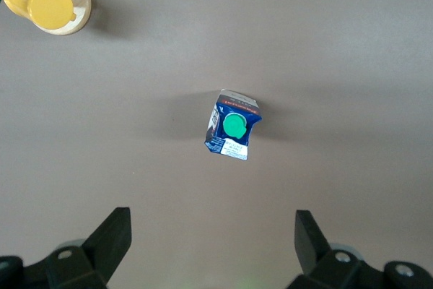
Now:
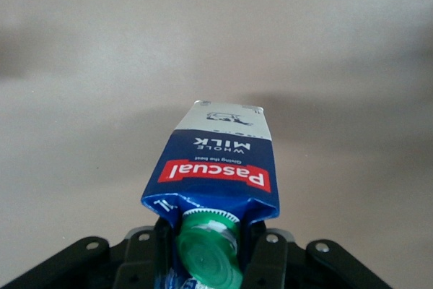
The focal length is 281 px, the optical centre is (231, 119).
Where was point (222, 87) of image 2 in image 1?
[284, 72]
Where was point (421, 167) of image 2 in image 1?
[421, 154]
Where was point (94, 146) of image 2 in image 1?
[176, 103]
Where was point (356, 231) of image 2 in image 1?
[365, 197]
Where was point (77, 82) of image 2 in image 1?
[173, 51]
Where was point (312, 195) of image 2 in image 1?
[336, 165]
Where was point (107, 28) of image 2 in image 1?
[206, 13]
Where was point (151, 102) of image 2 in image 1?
[228, 75]
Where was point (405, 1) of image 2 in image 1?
[430, 28]
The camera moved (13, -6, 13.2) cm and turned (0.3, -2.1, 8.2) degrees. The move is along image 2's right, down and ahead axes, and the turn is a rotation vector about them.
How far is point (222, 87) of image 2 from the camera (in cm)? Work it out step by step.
Match in image 1: (284, 72)
Lens distortion: small
Without the rotation = (284, 72) rotated by (-0.3, 2.1, -8.2) degrees = (287, 65)
Shift in x = 287 - 222 = 65 px
Pixels from centre = 287 - 231 = 56 px
Depth = (focal length · move right - pixels from centre · move ahead) / shift = (281 · 13 - 56 · 13.2) / 65 = (3653 - 739.2) / 65 = 2913.8 / 65 = 44.8 cm
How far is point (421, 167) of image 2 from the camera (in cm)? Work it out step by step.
Match in image 1: (421, 154)
Lens distortion: small
Without the rotation = (421, 154) rotated by (-0.3, 2.1, -8.2) degrees = (440, 127)
Shift in y = 127 - 167 = -40 px
Pixels from centre = 127 - 119 = 8 px
Depth = (focal length · move down - pixels from centre · move ahead) / shift = (281 · (-6) - 8 · 13.2) / (-40) = (-1686 - 105.6) / (-40) = -1791.6 / (-40) = 44.8 cm
